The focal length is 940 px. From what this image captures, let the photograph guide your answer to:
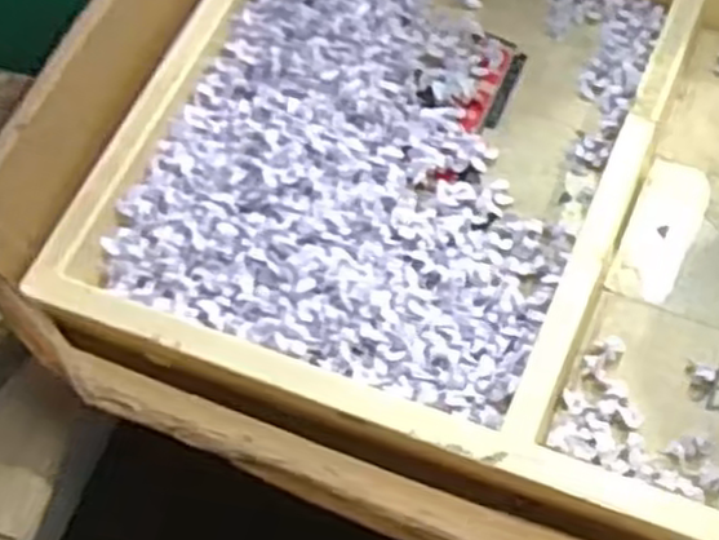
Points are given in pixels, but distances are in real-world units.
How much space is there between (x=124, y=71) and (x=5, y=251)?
0.07m

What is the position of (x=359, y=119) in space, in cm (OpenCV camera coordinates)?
(0.2, -5.1, 33.1)

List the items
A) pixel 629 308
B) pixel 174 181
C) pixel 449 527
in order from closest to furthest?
pixel 449 527, pixel 629 308, pixel 174 181

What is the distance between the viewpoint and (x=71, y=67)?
1.037ft

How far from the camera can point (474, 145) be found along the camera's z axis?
1.078ft

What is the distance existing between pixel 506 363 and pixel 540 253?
0.04 m

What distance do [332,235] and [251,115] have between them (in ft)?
0.17

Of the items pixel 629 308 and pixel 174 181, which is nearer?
pixel 629 308

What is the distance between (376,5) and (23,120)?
4.85 inches

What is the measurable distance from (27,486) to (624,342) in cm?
19.4

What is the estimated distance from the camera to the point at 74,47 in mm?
315

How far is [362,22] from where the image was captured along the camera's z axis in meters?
0.35

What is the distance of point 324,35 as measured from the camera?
1.125ft

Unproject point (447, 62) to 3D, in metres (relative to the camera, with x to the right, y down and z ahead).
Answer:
(0.033, -0.075, 0.344)

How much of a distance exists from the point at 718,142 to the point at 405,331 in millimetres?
127

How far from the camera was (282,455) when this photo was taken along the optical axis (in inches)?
11.13

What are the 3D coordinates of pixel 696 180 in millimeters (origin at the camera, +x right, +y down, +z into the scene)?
(115, -31, 307)

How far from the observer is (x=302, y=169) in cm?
32.1

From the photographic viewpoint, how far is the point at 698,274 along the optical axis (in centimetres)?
29.3

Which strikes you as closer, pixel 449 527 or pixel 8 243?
pixel 449 527

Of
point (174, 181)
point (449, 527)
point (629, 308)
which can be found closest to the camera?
point (449, 527)

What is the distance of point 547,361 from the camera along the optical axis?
274 millimetres
